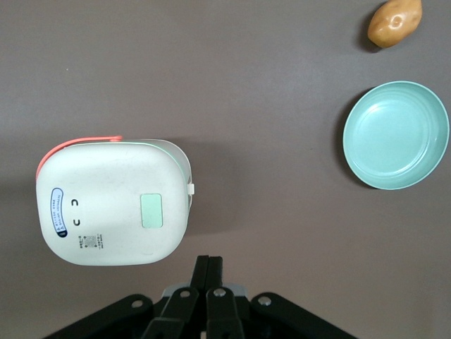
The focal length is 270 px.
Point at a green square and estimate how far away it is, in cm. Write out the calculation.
Pixel: (151, 211)
Edges: (151, 193), (151, 228)
Size in the image = 228 - 193 = 35 px
True size ~ 4.4 cm
Depth = focal length * true size / size in the image = 270 * 4.4 / 35 = 33.9 cm
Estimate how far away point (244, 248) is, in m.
0.55
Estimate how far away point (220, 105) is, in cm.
49.7
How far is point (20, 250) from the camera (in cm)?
52.8
